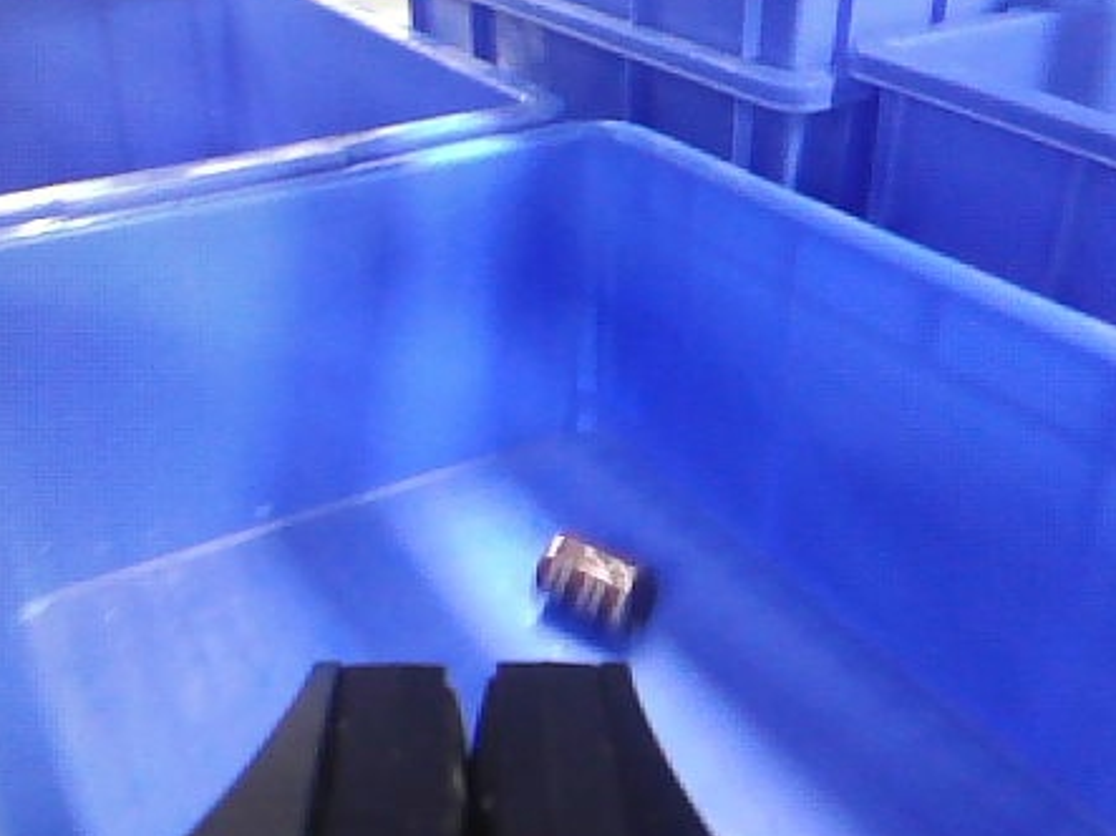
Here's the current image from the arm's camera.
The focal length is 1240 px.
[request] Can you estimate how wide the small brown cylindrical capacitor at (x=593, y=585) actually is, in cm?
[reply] About 3.1 cm across.
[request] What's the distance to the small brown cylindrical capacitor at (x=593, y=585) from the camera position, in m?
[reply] 0.500 m, roughly.
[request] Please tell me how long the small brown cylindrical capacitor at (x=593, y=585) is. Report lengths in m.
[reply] I'd put the small brown cylindrical capacitor at (x=593, y=585) at 0.048 m.
